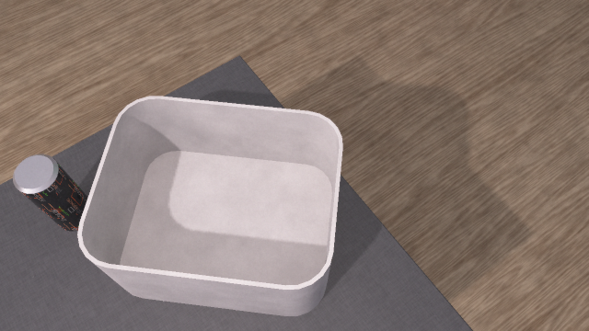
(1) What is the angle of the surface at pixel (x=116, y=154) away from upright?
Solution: roughly 0°
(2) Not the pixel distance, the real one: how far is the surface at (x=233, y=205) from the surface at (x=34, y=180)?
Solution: roughly 10.0 inches
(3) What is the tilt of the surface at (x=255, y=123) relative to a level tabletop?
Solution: roughly 90°
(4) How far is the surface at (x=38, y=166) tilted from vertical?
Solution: roughly 90°
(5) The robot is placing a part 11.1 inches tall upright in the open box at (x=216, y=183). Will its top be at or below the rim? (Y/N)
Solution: N
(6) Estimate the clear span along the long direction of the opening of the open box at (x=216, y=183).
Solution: roughly 10.8 inches
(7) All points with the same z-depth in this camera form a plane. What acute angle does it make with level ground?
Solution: roughly 28°
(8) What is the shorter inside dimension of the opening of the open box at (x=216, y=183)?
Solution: roughly 8.5 inches
